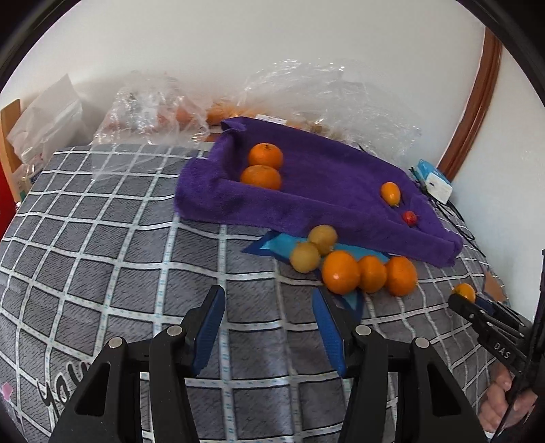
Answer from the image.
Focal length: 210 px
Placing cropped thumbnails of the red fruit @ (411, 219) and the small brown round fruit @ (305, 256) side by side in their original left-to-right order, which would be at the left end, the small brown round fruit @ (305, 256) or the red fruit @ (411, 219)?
The small brown round fruit.
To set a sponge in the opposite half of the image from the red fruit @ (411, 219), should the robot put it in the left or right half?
Left.
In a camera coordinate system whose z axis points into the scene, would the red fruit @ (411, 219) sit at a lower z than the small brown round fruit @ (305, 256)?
No.
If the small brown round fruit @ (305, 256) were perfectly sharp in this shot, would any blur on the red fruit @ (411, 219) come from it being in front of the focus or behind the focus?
Behind the focus.
